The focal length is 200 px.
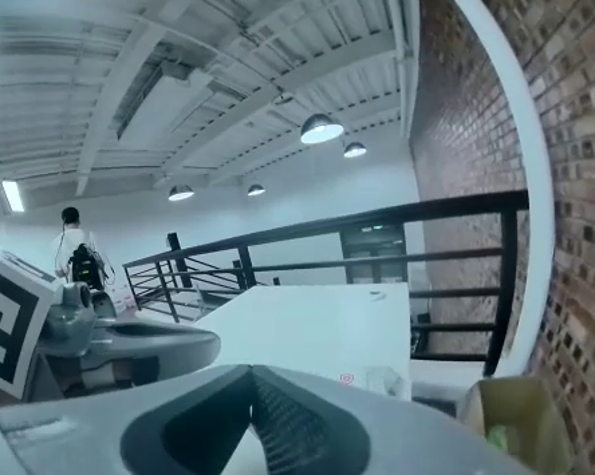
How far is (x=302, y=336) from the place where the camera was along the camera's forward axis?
1.435 ft

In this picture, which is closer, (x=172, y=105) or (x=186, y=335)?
(x=186, y=335)

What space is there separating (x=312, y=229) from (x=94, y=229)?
4738 millimetres

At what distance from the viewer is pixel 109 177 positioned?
331.9 cm

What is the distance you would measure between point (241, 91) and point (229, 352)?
132.79 inches

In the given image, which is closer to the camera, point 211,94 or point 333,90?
point 211,94

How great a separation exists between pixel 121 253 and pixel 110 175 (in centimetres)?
181.3

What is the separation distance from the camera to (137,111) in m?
1.710

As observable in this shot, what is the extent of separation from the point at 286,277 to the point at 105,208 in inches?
214.05

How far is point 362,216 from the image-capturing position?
0.938 meters

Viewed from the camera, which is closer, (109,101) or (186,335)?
(186,335)

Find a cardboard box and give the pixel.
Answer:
(513, 422)

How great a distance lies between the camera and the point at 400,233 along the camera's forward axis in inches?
241.89

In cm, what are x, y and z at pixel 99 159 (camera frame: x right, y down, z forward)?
(-351.3, -160.1, 258.5)

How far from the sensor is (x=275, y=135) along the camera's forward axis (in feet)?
15.645

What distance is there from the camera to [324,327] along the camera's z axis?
1.520ft

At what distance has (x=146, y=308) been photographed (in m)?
2.546

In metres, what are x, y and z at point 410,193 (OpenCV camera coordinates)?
(3.192, -1.267, 5.597)
